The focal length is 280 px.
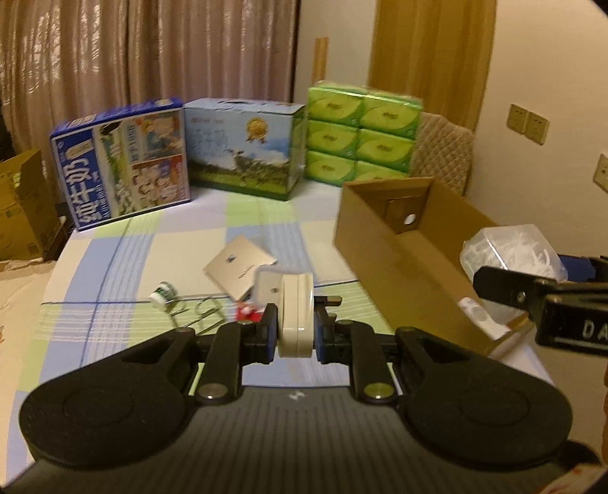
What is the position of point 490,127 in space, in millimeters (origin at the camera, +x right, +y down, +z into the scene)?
(703, -411, 792)

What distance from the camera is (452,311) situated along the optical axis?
252 millimetres

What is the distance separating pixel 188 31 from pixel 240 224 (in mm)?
1240

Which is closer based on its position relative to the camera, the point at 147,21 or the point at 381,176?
the point at 381,176

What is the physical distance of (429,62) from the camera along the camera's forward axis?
2.204 ft

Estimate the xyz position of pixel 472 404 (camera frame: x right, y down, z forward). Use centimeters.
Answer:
(4.0, 3.8, 4.7)

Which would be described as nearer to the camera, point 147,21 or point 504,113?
point 504,113

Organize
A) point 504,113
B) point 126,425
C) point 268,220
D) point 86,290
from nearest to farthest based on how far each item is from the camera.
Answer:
point 126,425, point 86,290, point 268,220, point 504,113

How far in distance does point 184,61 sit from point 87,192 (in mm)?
1111

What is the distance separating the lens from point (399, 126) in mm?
560

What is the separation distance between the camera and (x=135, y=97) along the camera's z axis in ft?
3.654

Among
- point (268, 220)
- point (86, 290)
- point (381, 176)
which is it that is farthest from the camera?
point (381, 176)

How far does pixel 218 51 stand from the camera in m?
1.162

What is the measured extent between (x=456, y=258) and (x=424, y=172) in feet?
1.481

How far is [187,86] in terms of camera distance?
4.118ft

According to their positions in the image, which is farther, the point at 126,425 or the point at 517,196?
the point at 517,196

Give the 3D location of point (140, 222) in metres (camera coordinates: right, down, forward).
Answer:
(-0.325, -0.037, 0.529)

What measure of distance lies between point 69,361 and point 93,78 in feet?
4.810

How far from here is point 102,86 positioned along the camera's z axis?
1064 millimetres

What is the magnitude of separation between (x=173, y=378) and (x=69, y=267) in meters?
0.512

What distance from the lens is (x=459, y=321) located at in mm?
245

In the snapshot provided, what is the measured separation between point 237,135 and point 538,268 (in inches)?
22.13

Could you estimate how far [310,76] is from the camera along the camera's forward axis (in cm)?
110.5
